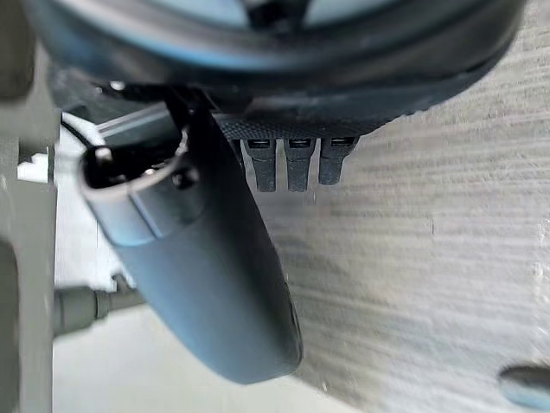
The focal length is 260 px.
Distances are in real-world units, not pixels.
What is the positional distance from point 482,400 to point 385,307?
23.3 cm

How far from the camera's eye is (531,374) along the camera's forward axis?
436 mm

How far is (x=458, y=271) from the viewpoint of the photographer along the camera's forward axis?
1.693ft

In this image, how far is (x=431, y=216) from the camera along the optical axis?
1.803ft

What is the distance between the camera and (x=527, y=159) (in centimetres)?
45.2

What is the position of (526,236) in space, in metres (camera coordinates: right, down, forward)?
(0.449, 0.054, 0.451)

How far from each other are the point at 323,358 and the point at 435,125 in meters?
0.645

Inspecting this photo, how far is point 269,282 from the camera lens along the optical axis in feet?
0.198

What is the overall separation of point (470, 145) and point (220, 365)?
0.620m

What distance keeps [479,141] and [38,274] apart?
2.322 ft

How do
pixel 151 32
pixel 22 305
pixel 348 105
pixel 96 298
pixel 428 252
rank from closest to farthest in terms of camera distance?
pixel 151 32
pixel 348 105
pixel 22 305
pixel 96 298
pixel 428 252

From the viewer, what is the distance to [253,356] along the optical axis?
0.203 ft

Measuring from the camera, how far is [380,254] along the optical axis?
0.619 metres

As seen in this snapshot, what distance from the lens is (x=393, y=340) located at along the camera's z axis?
59.3 centimetres

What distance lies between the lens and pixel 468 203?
51.0 centimetres

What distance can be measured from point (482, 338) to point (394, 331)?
0.547 feet

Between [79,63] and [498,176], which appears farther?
[498,176]

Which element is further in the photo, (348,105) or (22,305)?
(22,305)

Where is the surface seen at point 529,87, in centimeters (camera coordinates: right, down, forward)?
(45.8, -21.5, 45.2)

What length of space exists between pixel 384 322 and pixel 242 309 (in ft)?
2.176

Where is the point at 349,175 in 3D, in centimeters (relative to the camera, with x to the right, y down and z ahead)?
(19.4, -8.0, 67.5)

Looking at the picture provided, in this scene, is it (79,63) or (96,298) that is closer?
(79,63)

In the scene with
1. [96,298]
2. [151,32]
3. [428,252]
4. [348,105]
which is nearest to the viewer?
[151,32]
